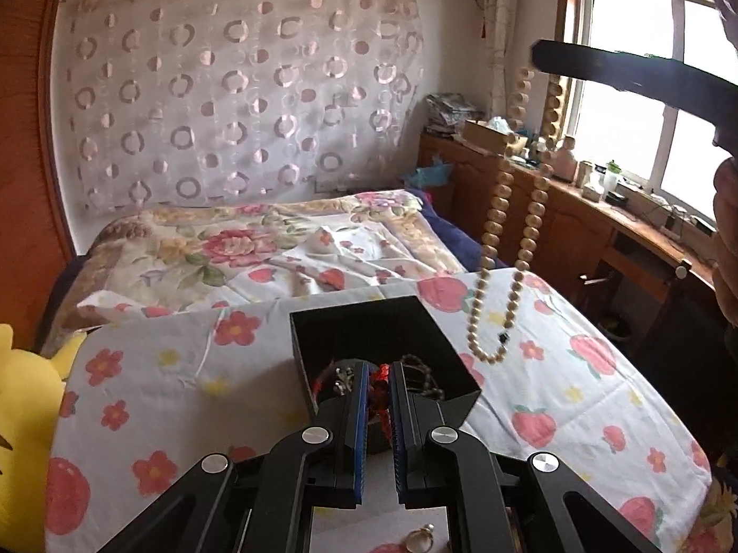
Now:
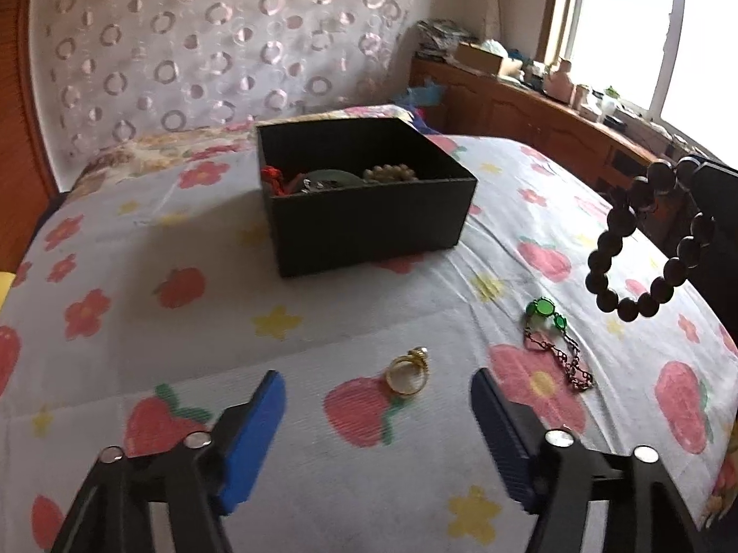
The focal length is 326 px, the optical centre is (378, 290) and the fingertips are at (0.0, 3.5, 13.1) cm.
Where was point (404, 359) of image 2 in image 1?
[416, 532]
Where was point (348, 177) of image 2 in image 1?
[373, 370]
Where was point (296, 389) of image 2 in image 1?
[342, 552]
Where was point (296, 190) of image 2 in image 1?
[329, 382]
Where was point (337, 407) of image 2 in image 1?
out of view
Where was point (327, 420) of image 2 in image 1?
out of view
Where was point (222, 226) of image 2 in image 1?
[265, 404]
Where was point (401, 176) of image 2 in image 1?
[420, 373]
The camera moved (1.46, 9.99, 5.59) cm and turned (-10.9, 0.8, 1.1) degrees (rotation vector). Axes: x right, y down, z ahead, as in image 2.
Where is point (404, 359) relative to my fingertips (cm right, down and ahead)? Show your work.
In image 1: (416, 532)
Lens distortion: too large to triangulate
Estimated depth ≈ 15.8 cm
Right of the camera = (x - centre x) * depth / focal length = (404 - 378) * 15.8 / 326 = 1.3 cm
Down from the camera = (y - centre y) * depth / focal length = (359 - 290) * 15.8 / 326 = 3.3 cm
Offset = (right, down, depth) - fingertips = (1.3, 3.3, 15.8) - (0.0, 3.5, 13.1) = (1.3, -0.2, 2.7) cm
Would the fingertips close on that exact spot? no
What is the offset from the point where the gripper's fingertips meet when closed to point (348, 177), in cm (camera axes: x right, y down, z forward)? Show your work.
In image 1: (373, 370)
Lens distortion: small
Without the rotation = (373, 370) rotated by (10.9, -0.8, -1.1) degrees = (370, 307)
Disparity in y = 307 - 177 = 130 px
Pixels from centre = 307 - 290 = 17 px
Depth = (focal length * move down - pixels from centre * move ahead) / disparity = (326 * 9.99 - 17 * 5.59) / 130 = (3256.74 - 95.03) / 130 = 3161.71 / 130 = 24.3 cm
Right of the camera ≈ -2.4 cm
Down from the camera ≈ -8.9 cm
Offset = (right, down, depth) - fingertips = (-2.4, -8.9, 24.3) - (0.0, 3.5, 13.1) = (-2.4, -12.4, 11.2) cm
Would the fingertips close on that exact spot? no
